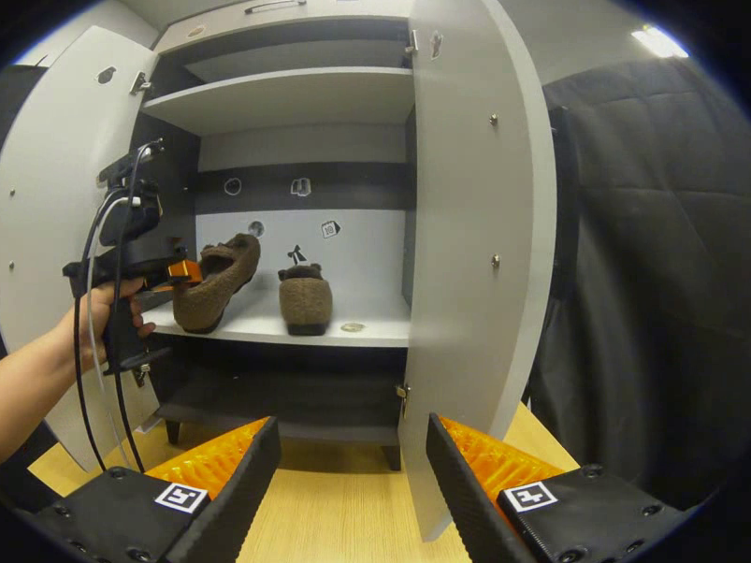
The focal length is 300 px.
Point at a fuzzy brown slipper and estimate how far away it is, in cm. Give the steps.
Location: (304, 291)
Edge pixels: (279, 301), (331, 298)
Apparent size = sqrt((331 - 279)^2 + (301 - 298)^2) = 52 px
Actual size ≈ 7.6 cm
Depth = focal length * actual size / apparent size = 300 * 7.6 / 52 = 43.8 cm
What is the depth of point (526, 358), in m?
0.141
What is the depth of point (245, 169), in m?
0.667
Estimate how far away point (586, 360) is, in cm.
76.4
